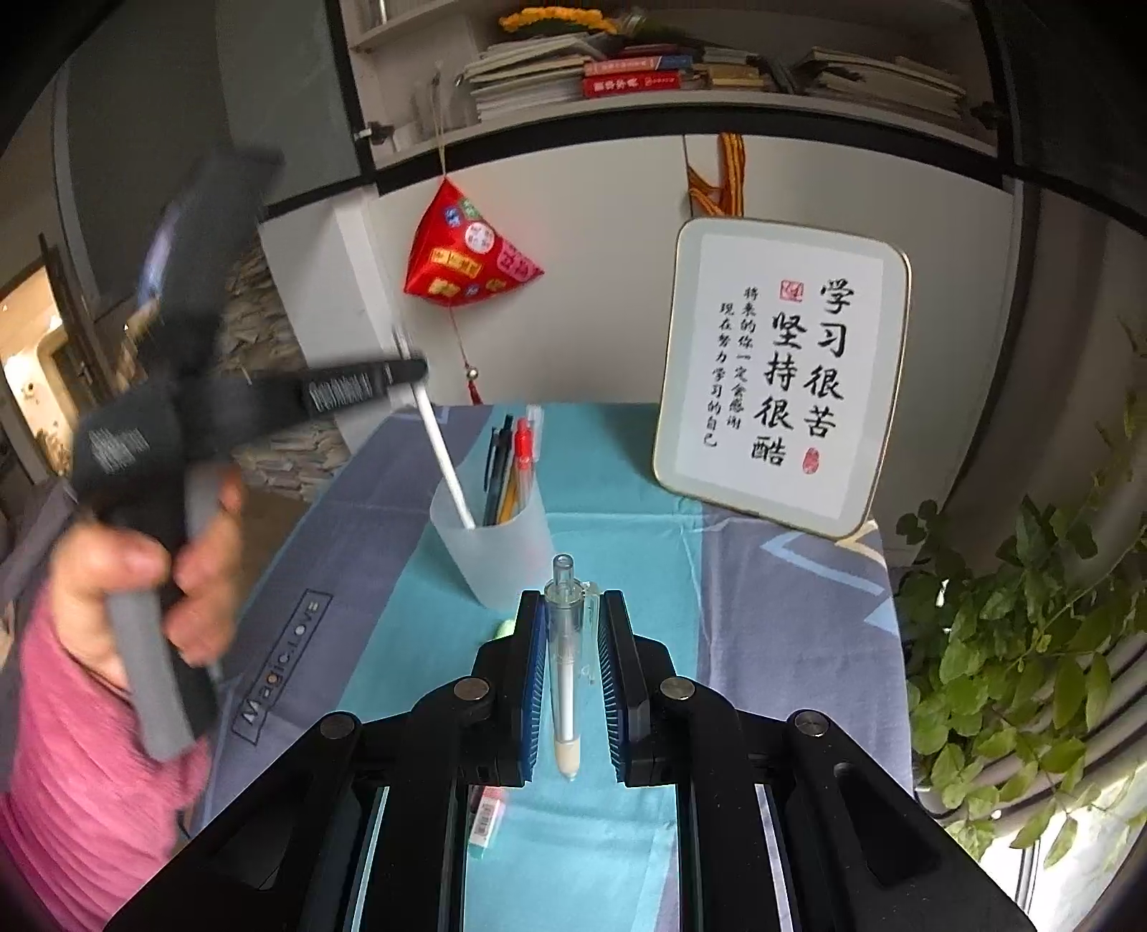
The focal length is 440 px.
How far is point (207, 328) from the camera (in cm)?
8.5
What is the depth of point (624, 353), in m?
0.677
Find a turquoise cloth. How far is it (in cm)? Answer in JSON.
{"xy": [579, 852], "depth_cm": 18.7}
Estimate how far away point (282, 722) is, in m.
0.262
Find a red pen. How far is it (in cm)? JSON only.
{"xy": [523, 438], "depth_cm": 25.8}
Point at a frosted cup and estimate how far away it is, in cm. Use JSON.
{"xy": [507, 558], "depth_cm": 28.0}
